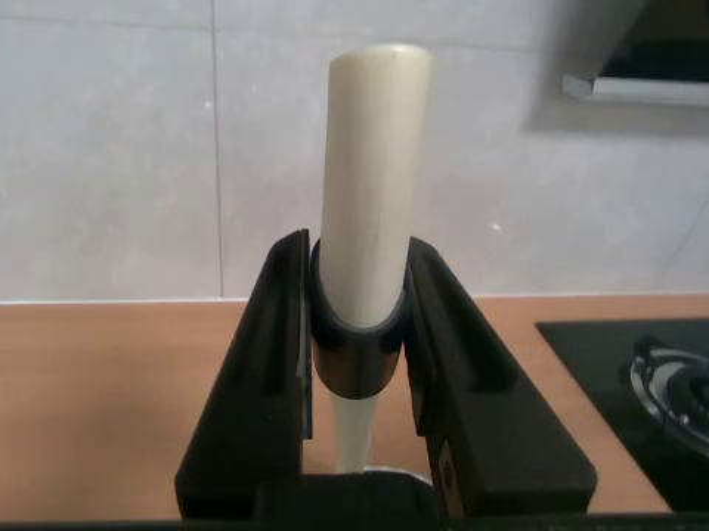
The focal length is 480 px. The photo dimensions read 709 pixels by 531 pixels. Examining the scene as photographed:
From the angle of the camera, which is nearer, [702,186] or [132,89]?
[132,89]

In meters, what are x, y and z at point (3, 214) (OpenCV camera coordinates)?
(-0.498, -0.073, 0.642)

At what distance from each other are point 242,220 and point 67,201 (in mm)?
250

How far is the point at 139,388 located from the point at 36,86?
15.61 inches

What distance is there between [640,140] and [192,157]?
2.277ft

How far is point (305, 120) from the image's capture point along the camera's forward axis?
65.8cm

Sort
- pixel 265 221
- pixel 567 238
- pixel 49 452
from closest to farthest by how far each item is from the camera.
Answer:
1. pixel 49 452
2. pixel 265 221
3. pixel 567 238

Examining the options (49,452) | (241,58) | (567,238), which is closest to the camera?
(49,452)

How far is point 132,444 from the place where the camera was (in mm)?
522

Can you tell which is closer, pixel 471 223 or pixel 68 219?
pixel 68 219

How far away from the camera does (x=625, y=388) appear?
27.09 inches

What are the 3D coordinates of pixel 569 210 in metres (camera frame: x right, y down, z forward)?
(0.365, -0.095, 0.849)

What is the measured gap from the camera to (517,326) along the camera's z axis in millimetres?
842

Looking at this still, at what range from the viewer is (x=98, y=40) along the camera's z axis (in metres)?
0.55

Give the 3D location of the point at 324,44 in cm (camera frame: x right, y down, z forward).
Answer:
(-3.9, -27.8, 60.6)

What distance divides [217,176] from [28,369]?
0.36 metres

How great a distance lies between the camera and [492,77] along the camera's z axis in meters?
0.68

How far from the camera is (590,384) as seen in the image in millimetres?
699

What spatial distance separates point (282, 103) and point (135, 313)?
0.38 m

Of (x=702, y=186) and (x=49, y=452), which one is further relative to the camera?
(x=702, y=186)

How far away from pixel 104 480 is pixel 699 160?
1.00 m

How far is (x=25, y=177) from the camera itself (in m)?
0.62

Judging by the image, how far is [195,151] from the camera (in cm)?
65.0
